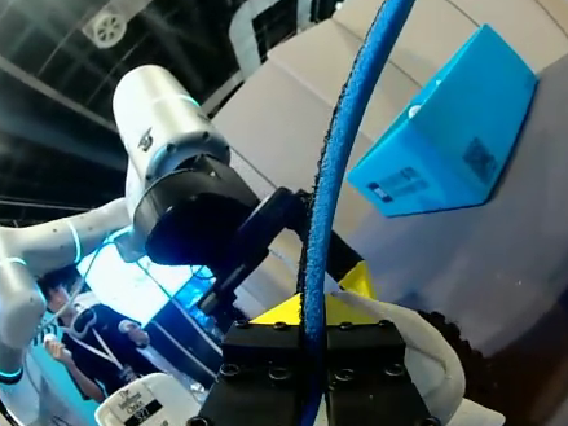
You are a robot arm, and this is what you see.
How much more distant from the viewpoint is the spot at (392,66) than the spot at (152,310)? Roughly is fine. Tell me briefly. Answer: Roughly 0.3 m farther from the camera.
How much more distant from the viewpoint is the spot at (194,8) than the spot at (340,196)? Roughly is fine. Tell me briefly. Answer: Roughly 1.7 m farther from the camera.
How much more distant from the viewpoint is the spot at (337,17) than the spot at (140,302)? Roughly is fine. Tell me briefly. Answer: Roughly 0.3 m farther from the camera.
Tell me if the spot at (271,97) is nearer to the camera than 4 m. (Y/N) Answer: Y
